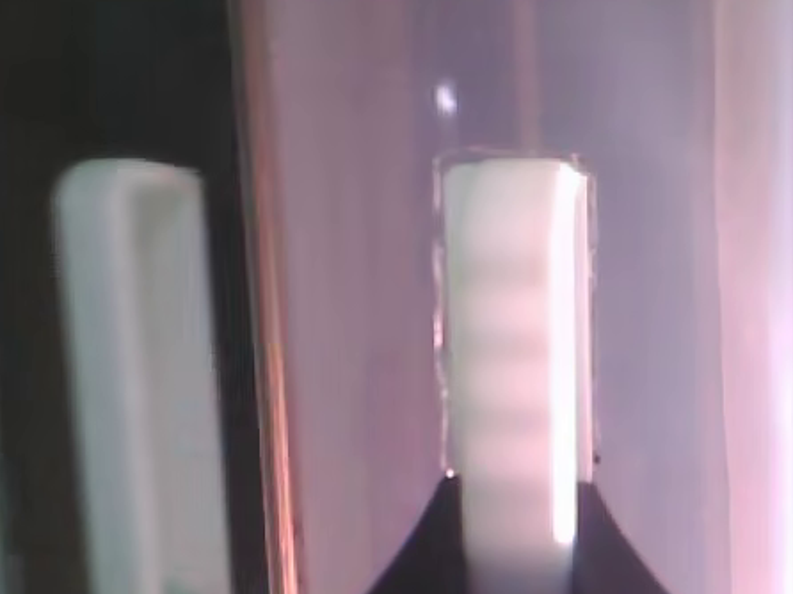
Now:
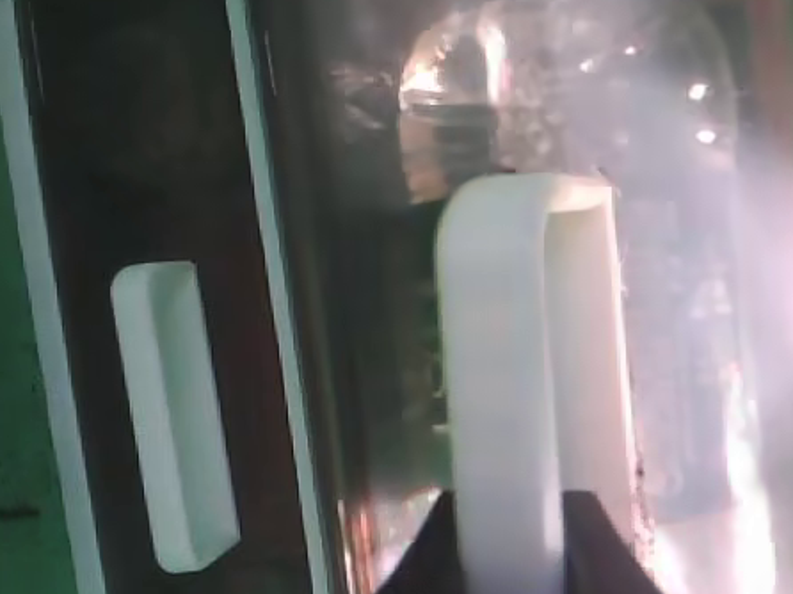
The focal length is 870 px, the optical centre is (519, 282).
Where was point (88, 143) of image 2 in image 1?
out of view
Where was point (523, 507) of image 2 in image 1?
moved
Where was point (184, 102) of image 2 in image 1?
out of view
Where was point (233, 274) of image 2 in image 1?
out of view
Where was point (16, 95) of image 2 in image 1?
out of view
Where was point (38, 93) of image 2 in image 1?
out of view
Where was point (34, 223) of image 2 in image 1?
out of view
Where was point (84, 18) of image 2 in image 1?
out of view
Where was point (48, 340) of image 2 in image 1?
out of view
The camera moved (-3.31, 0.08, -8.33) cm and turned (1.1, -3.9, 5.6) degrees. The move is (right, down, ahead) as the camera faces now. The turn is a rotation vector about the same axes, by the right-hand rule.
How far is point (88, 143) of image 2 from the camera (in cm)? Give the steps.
In image 1: out of view, so can't triangulate
Depth ≈ 31.6 cm
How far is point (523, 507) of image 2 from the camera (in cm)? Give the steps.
In image 1: it moved, so can't triangulate
Depth ≈ 9.4 cm
